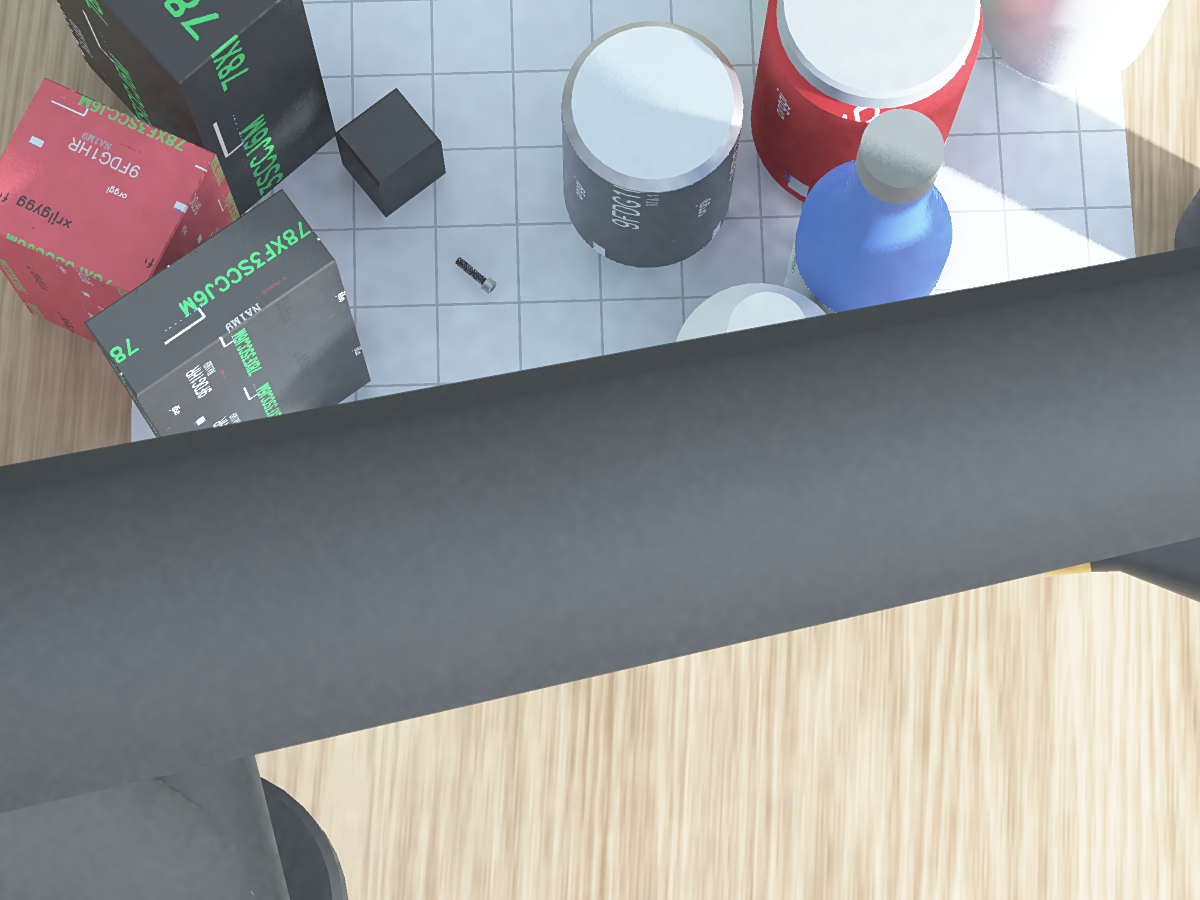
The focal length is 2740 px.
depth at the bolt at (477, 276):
120.4 cm
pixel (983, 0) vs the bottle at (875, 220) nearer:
the bottle at (875, 220)
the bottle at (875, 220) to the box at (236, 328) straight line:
24.1 cm
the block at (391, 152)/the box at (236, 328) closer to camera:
the box
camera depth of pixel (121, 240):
107.6 cm
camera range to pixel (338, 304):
107.6 cm
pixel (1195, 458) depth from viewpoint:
62.1 cm
